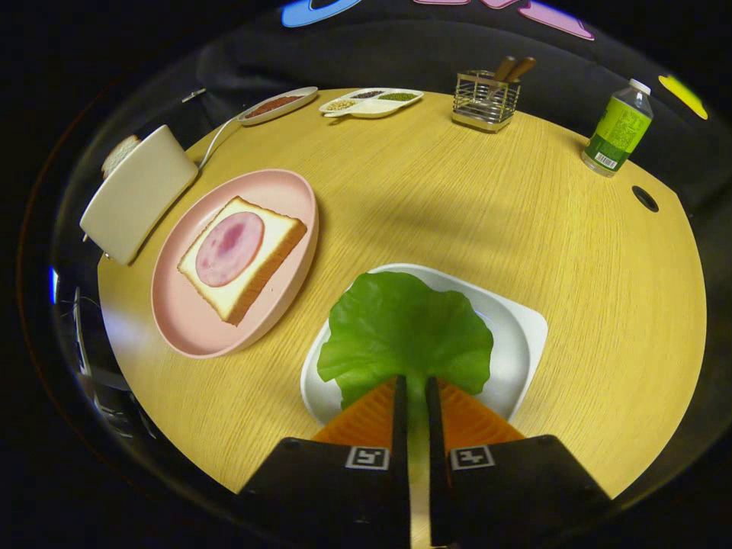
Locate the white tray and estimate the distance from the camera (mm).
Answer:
(521, 335), 137 mm

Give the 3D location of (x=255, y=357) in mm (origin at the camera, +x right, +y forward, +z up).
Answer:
(-95, 184, -76)

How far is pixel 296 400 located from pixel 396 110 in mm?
461

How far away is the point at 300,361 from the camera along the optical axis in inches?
6.86

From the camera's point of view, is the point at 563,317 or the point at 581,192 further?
the point at 581,192

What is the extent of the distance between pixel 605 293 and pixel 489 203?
145 mm

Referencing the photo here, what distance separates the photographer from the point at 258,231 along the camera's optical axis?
21.0cm

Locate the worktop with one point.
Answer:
(505, 221)

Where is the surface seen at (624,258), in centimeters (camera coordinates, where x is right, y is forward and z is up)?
(24.4, 14.4, 2.2)

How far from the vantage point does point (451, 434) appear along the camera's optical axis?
7.7 centimetres

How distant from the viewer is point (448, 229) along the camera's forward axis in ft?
0.654

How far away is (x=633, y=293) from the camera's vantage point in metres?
0.127

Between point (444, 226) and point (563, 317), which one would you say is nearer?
point (563, 317)

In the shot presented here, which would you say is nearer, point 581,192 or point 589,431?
point 589,431

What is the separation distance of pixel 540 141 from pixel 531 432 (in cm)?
40.1

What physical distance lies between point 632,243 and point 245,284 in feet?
1.253

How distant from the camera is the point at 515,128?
268mm

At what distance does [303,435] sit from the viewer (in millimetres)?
147

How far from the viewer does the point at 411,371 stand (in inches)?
5.49
